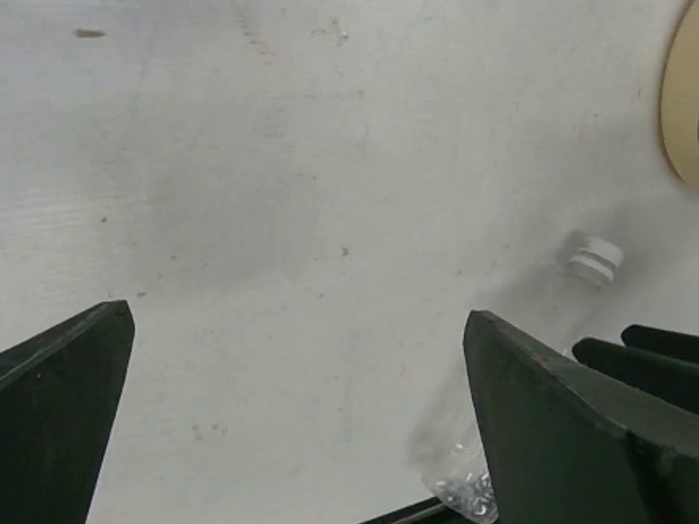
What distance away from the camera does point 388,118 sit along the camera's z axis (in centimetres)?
36.5

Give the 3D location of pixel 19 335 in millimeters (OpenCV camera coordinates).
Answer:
(-164, 37, 302)

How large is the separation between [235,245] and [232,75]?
0.091 m

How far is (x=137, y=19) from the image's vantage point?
11.04 inches

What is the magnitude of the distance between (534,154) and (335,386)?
0.206 m

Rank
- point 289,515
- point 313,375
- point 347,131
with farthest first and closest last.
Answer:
1. point 289,515
2. point 313,375
3. point 347,131

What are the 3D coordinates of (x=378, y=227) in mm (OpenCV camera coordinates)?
(18, -21, 387)

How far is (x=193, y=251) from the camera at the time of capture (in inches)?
13.09

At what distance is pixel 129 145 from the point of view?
0.298m

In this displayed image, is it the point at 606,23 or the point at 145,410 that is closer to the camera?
the point at 145,410

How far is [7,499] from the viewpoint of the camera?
0.303 ft

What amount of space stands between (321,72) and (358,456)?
0.871 ft

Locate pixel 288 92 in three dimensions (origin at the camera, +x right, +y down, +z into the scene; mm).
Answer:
(-33, -90, 329)

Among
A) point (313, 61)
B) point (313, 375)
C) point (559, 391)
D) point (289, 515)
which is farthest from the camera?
point (289, 515)

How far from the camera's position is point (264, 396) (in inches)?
15.29

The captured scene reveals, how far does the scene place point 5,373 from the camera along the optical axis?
0.097 metres

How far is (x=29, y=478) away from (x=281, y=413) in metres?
0.307

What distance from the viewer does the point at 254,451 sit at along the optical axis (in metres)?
0.399

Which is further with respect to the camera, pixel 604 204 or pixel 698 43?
pixel 604 204

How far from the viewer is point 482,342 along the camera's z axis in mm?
139

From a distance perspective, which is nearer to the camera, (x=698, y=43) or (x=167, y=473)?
(x=167, y=473)

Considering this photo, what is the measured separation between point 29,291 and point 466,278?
276 millimetres

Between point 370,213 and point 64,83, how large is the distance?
0.608ft
